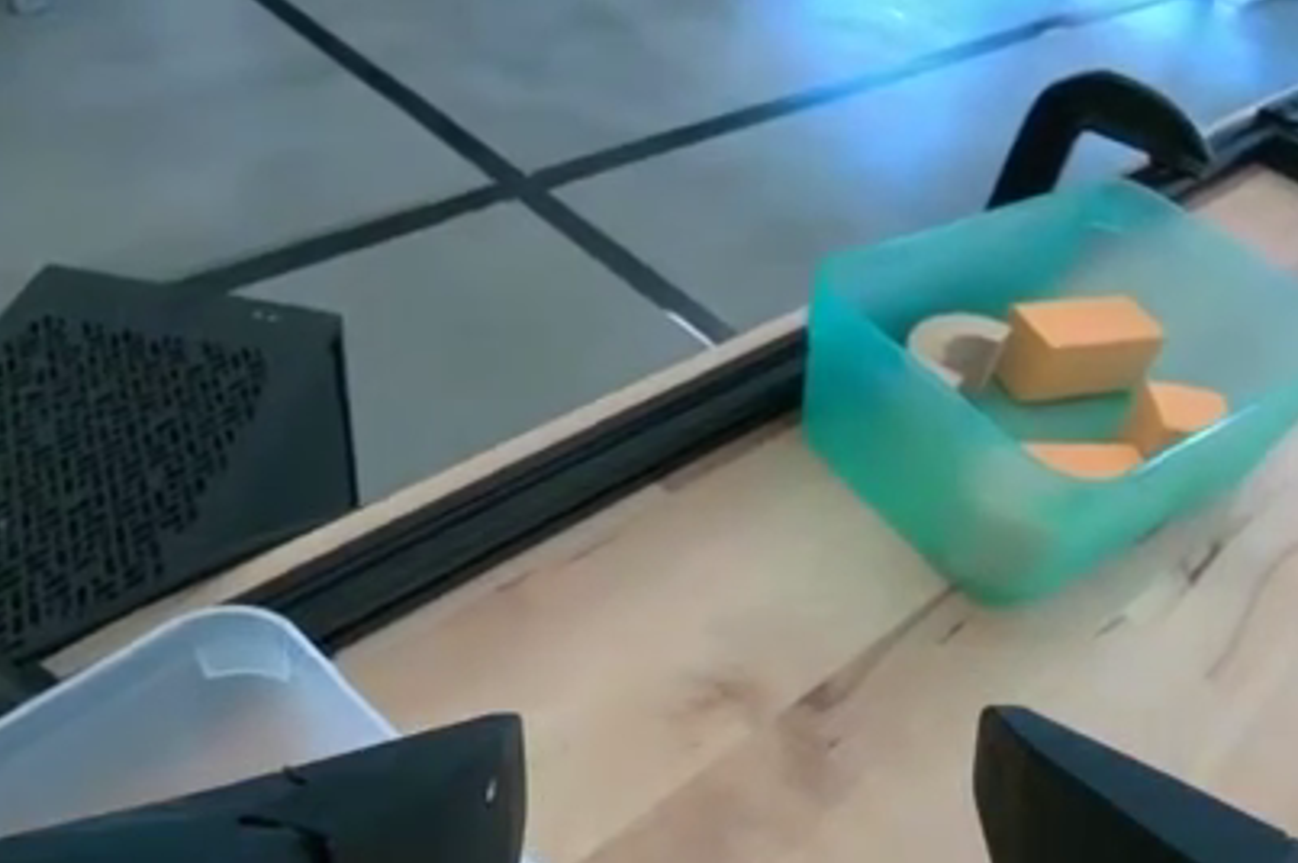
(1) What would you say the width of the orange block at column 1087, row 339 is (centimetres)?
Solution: Something like 3.8 centimetres.
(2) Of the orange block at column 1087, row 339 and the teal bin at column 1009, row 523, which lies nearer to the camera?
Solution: The teal bin is nearer.
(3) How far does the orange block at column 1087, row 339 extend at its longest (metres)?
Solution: 0.065 metres or so.
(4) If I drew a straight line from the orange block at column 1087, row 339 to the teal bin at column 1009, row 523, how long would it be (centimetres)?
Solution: 13.8 centimetres or so.
